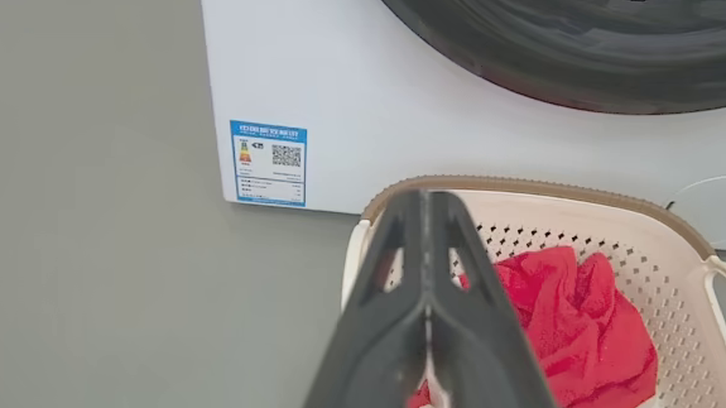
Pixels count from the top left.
To grasp the blue-edged label seen at (267, 147), what opening width is needed? (Unit: inches) Round it.
3 in

How far back from the lens is the blue-edged label seen at (267, 147)? (Unit: inches) Round it.
23 in

distance the blue-edged label seen at (267, 147) and the cloth seen at (581, 321)
(Unit: inches) Round it.
13 in

I want to know how far the cloth seen at (581, 321) is from the camera. (Unit: inches) Round it.
19 in

